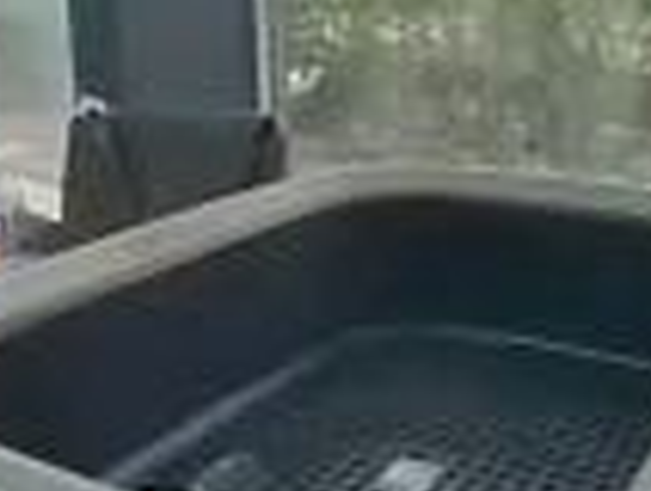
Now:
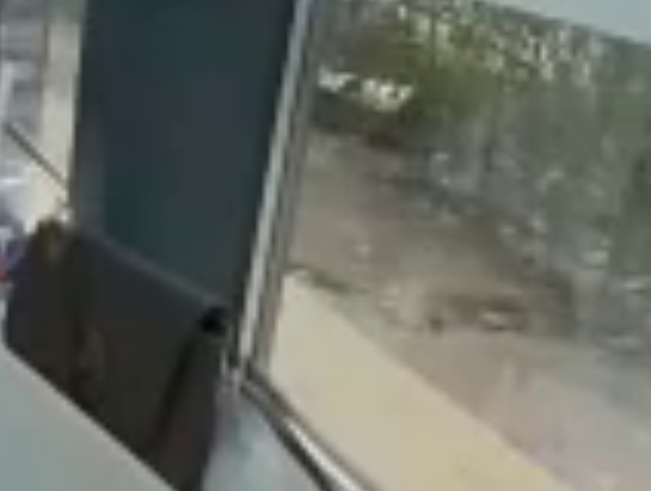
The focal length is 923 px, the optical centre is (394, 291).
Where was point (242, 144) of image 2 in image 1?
[232, 10]
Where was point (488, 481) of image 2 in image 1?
hidden
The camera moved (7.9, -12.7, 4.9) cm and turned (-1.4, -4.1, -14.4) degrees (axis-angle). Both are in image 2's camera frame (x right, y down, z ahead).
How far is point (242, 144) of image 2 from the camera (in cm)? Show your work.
Match in image 1: (232, 10)
Lens distortion: too large to triangulate
Depth: about 61.2 cm
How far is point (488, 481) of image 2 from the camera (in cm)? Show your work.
Match in image 1: hidden, so can't triangulate
Depth: about 51.0 cm
